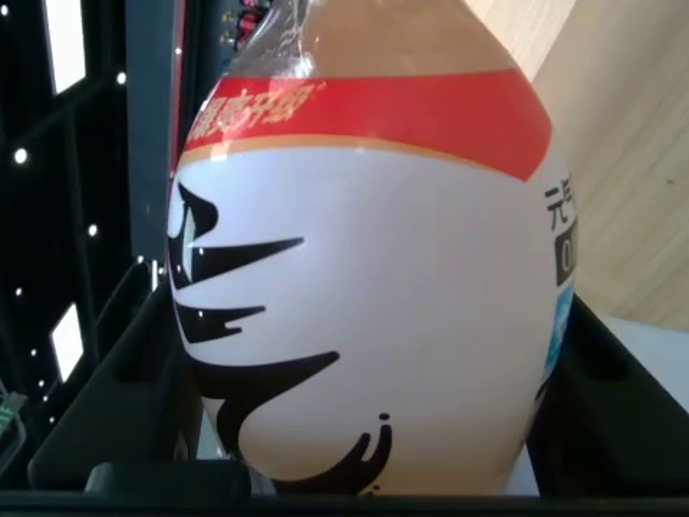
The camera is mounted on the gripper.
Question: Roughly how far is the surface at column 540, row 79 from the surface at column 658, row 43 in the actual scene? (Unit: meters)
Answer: 0.130

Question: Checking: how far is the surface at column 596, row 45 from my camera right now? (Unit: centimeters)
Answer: 31.3

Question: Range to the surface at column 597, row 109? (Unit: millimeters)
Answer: 294

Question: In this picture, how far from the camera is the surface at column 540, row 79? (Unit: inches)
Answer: 15.0

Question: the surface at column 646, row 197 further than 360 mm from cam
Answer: Nope

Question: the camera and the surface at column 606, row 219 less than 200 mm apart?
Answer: Nope

